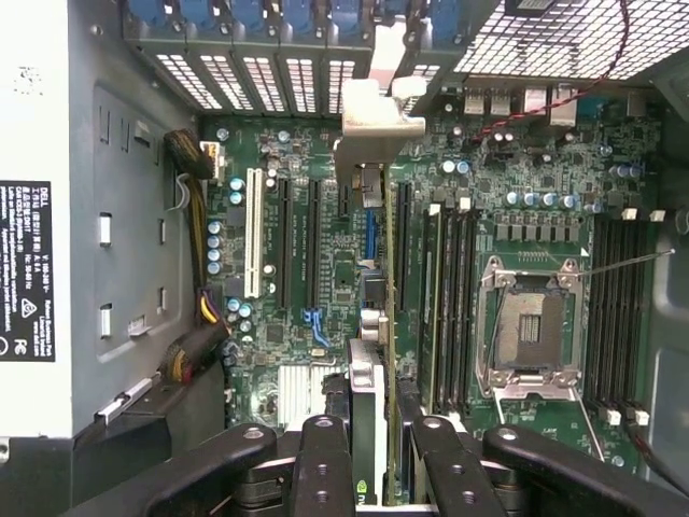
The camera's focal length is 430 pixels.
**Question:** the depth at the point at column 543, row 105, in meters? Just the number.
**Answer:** 0.270

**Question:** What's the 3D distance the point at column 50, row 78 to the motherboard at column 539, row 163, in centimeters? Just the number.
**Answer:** 28.1

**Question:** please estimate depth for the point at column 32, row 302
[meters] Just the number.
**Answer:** 0.149

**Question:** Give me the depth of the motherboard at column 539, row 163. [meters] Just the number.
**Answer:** 0.294

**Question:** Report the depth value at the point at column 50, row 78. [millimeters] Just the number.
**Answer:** 146

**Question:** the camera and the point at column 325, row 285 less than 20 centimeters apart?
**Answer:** Nope

